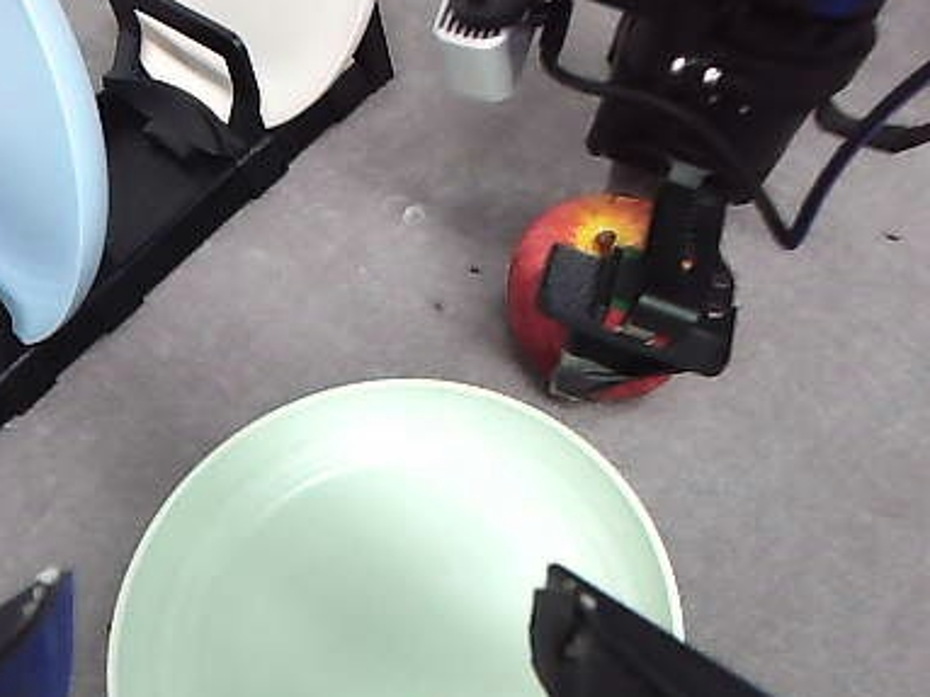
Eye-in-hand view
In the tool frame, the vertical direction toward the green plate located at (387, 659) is down.
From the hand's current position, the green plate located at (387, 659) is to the right.
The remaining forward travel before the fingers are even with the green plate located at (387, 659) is 0.225 m.
